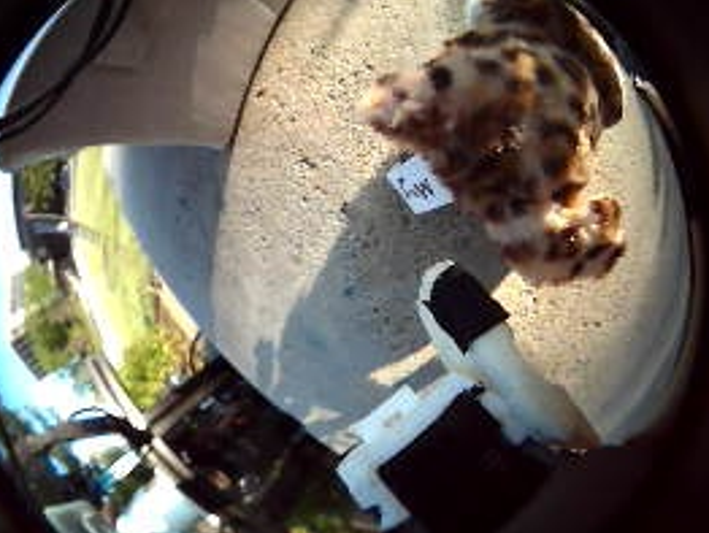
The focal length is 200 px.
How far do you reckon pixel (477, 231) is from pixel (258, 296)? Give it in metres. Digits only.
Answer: 0.17
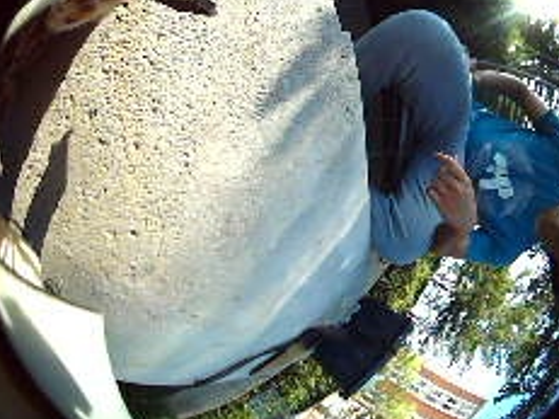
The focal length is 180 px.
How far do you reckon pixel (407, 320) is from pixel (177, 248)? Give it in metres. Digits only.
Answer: 0.99
